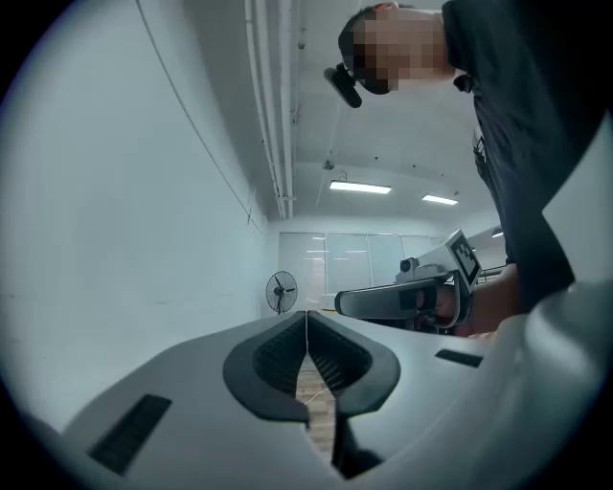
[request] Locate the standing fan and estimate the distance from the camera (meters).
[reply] (282, 291), 2.62 metres
